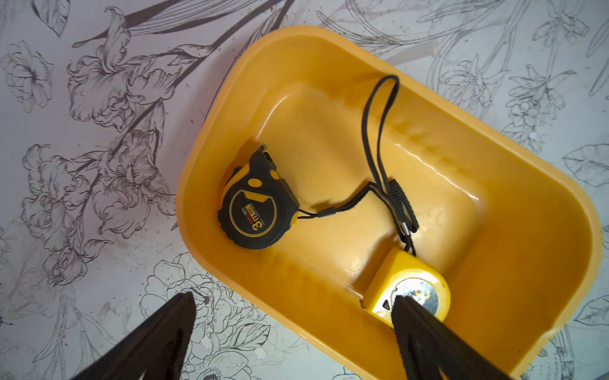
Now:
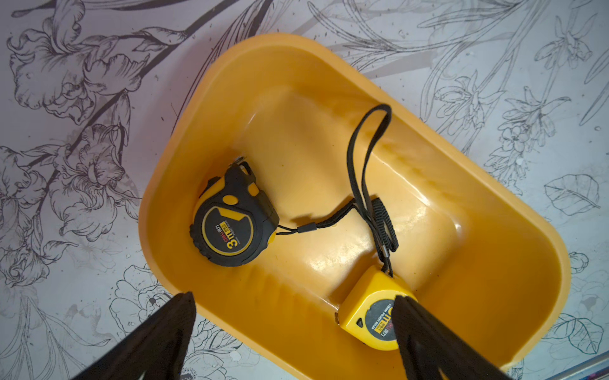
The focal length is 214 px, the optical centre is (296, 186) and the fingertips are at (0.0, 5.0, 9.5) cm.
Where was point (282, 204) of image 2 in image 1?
[302, 192]
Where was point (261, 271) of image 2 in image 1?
[285, 258]
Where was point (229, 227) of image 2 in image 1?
[254, 209]
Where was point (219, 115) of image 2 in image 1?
[244, 106]
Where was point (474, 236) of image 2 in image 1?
[495, 210]
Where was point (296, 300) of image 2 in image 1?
[319, 287]
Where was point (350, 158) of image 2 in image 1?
[364, 135]
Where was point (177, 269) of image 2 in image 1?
[210, 252]
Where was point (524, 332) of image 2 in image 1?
[561, 296]
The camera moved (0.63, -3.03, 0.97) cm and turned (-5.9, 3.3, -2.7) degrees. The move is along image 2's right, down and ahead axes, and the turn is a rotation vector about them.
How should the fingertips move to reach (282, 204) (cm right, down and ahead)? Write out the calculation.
Match in image 1: (302, 192)
Lens distortion: small
Corrected for the turn = (302, 192) rotated by (5.9, -3.3, 2.7) degrees = (290, 170)
Disparity in y = 170 - 204 = -34 px
Pixels from centre = 170 - 186 = -16 px
Depth = (focal length · move down - pixels from centre · move ahead) / disparity = (214 · (-3.03) - (-16) · 0.97) / (-34) = (-648.42 - (-15.52)) / (-34) = -632.9 / (-34) = 18.6 cm
Right of the camera = (x - centre x) · depth / focal length = (282 - 296) · 18.6 / 214 = -1.2 cm
Down from the camera = (y - centre y) · depth / focal length = (204 - 186) · 18.6 / 214 = 1.6 cm
Offset = (right, down, depth) - fingertips = (-1.2, 1.6, 18.6) - (0.0, 5.0, 9.5) = (-1.2, -3.4, 9.1) cm
If I closed now, would that point be between the fingertips? no
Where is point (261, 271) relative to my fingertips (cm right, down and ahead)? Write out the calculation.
Match in image 1: (285, 258)
Lens distortion: small
Corrected for the turn = (285, 258) rotated by (5.9, -3.3, 2.7) degrees = (270, 234)
Disparity in y = 234 - 271 = -37 px
Pixels from centre = 234 - 186 = 48 px
Depth = (focal length · move down - pixels from centre · move ahead) / disparity = (214 · (-3.03) - 48 · 0.97) / (-37) = (-648.42 - 46.56) / (-37) = -694.98 / (-37) = 18.8 cm
Right of the camera ≈ -3.0 cm
Down from the camera ≈ 7.0 cm
Offset = (right, down, depth) - fingertips = (-3.0, 7.0, 18.8) - (0.0, 5.0, 9.5) = (-3.0, 2.0, 9.3) cm
If I closed now, would that point be between the fingertips? no
